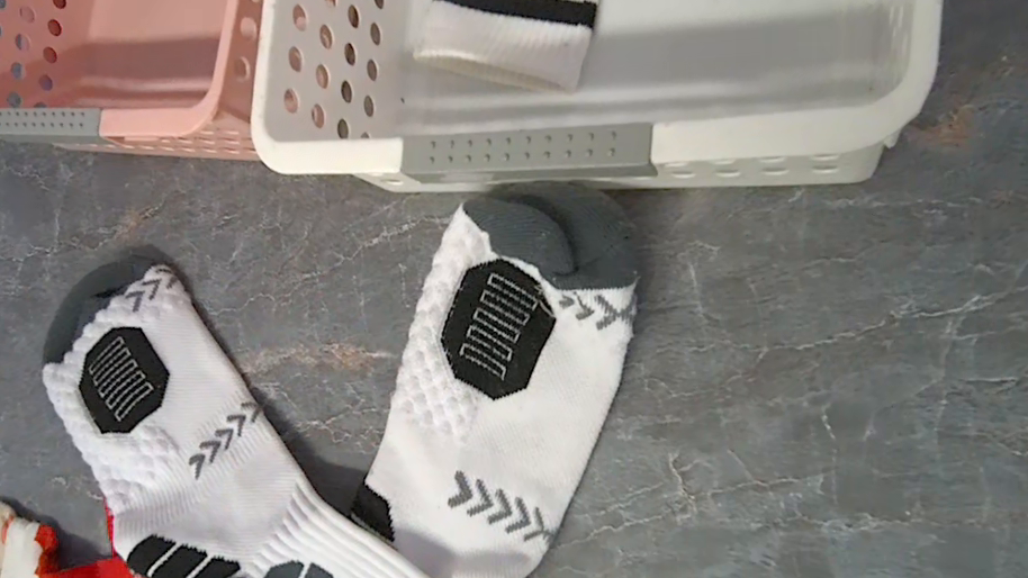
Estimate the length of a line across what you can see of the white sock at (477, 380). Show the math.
True size ≈ 8.6 cm
Endpoints: (403, 357), (602, 419)
Apparent size = √((602 - 403)² + (419 - 357)²) = 208 px
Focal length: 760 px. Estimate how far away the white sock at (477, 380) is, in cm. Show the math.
Distance from the camera = focal length · true size / apparent size = 760 · 8.6 / 208 = 31.4 cm
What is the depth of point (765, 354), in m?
0.266
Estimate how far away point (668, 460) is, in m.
0.279
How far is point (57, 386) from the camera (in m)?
0.394
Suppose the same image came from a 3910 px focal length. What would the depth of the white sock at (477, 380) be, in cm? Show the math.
Distance from the camera = focal length · true size / apparent size = 3910 · 8.6 / 208 = 161.7 cm
